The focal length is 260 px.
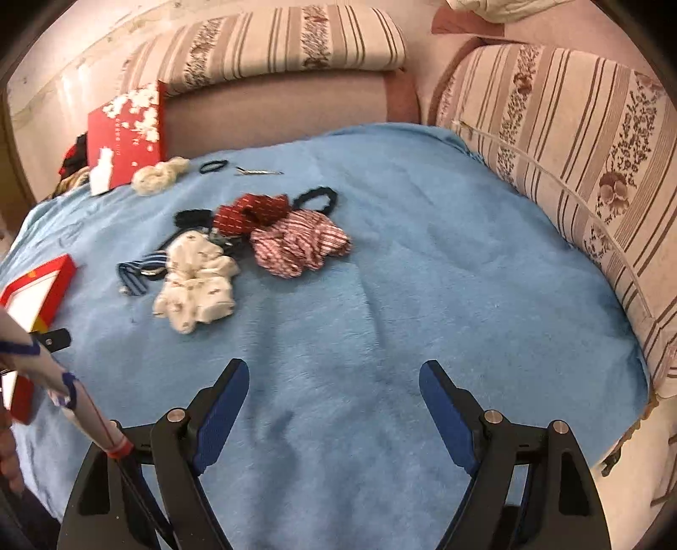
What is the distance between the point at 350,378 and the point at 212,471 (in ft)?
0.371

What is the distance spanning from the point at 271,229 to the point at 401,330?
0.146 meters

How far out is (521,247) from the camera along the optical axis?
254mm

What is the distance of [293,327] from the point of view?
0.195 m

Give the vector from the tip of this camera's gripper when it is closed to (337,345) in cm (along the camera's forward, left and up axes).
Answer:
(5.4, -0.1, -0.2)

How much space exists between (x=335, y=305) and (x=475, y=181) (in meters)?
0.313

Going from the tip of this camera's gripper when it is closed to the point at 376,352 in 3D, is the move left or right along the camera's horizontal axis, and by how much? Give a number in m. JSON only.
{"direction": "right", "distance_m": 0.028}

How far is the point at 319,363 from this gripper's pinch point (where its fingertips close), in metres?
0.048

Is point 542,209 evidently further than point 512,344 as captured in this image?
Yes

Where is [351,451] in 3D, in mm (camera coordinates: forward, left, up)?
(132, -10, -94)

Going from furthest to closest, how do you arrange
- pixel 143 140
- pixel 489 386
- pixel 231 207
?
1. pixel 143 140
2. pixel 231 207
3. pixel 489 386

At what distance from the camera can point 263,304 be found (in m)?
0.210

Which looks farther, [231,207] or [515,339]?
[231,207]

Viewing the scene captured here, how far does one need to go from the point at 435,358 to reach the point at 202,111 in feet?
2.230

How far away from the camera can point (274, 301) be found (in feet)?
0.697

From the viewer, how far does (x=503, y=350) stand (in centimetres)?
16.8

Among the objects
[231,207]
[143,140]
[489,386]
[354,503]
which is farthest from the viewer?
[143,140]

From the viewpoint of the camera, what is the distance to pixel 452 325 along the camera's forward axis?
0.188 metres

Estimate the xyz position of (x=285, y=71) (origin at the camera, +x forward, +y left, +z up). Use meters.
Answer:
(0.437, 0.115, 0.513)

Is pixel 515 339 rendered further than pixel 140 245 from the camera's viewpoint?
No

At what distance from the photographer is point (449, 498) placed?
0.107 m

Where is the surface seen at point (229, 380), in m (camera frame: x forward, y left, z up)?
(0.090, 0.040, -0.034)

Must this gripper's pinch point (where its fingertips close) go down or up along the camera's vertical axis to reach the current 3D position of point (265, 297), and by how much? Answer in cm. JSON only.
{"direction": "up", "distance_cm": 3.1}

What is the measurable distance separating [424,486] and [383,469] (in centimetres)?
2.8

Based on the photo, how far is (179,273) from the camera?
0.195 m

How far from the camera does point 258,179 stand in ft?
1.219

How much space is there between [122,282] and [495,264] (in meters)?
0.405
